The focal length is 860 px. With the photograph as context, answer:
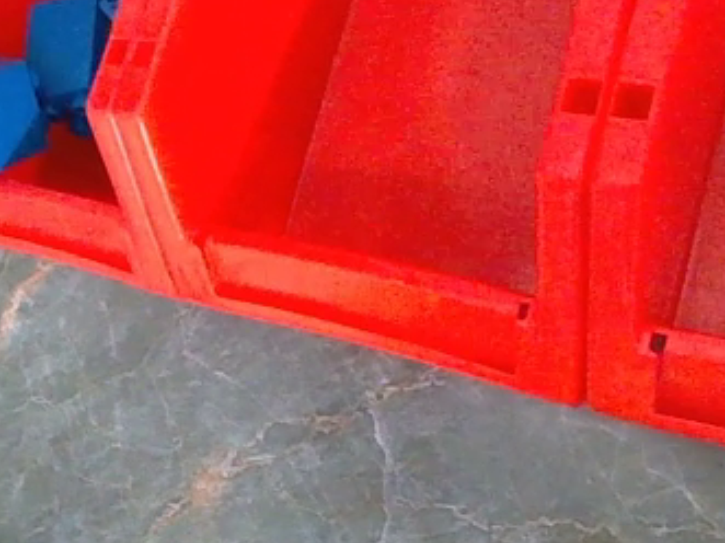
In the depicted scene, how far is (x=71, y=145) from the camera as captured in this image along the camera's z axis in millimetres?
312

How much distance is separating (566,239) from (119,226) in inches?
5.47

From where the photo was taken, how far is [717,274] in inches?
8.60

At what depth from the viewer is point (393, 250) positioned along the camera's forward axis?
0.26m

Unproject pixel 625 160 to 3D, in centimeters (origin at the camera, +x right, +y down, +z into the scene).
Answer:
(4.8, -2.0, 15.7)

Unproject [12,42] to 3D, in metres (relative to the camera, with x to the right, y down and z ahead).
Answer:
(-0.130, -0.085, 0.311)

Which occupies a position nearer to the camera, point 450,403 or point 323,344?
point 450,403

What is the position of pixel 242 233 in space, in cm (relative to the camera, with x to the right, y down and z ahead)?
(-3.3, -1.1, 23.3)

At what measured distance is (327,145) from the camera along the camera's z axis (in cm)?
27.6

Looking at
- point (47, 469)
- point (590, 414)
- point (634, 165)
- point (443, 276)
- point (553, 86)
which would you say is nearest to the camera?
point (634, 165)

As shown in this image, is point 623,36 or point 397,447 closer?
point 623,36

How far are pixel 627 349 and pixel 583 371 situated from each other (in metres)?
0.01

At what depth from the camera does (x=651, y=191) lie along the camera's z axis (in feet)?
0.54

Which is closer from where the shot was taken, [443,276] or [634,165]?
[634,165]

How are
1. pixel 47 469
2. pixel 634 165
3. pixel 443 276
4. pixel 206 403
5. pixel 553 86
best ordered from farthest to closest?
1. pixel 47 469
2. pixel 206 403
3. pixel 553 86
4. pixel 443 276
5. pixel 634 165

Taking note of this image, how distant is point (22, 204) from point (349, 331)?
12.4 centimetres

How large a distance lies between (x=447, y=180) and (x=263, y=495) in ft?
0.36

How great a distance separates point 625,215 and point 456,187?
0.320ft

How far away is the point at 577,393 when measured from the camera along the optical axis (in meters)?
0.20

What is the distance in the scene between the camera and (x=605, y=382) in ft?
0.62

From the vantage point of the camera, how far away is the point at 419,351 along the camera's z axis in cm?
21.8

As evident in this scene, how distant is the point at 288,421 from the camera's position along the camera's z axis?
266 mm

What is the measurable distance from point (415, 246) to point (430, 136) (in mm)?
34
